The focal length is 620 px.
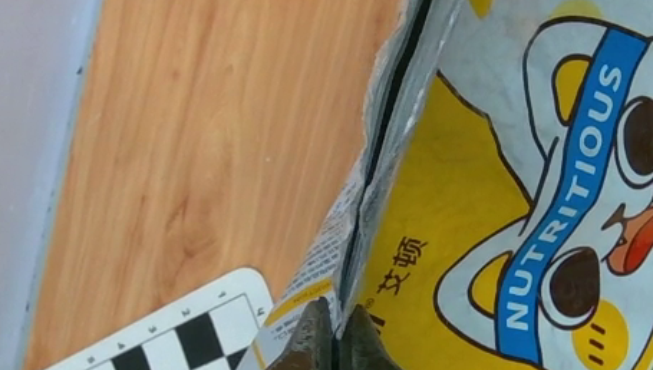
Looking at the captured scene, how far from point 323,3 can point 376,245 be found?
1.135 ft

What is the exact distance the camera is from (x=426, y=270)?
149mm

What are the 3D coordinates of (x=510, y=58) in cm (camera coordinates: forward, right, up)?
(15.0, 4.4, 3.0)

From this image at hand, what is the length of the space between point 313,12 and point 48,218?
30.8 centimetres

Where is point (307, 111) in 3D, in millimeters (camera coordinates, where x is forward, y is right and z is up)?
(453, -13, 52)

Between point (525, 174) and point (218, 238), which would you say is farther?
point (218, 238)

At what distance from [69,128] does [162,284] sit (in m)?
0.174

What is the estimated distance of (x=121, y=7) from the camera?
1.780 feet

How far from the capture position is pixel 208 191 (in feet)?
1.598

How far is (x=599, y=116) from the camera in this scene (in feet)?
0.548

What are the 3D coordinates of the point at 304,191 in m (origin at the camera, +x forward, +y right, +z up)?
(0.449, -0.015, -0.005)

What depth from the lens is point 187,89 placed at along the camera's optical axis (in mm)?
504

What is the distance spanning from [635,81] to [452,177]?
0.067 m

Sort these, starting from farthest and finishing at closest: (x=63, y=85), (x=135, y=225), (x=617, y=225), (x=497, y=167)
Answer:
1. (x=63, y=85)
2. (x=135, y=225)
3. (x=617, y=225)
4. (x=497, y=167)

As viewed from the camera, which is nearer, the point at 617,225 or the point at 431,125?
the point at 431,125

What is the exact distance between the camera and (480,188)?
150 mm

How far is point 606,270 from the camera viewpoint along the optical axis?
0.181m

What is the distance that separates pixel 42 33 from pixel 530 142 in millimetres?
495

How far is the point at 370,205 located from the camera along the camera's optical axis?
0.124 metres

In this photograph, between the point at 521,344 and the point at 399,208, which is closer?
the point at 399,208

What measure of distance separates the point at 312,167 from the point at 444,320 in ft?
0.985

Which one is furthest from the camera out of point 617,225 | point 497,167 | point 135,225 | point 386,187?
point 135,225

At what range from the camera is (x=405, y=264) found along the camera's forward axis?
0.145 metres
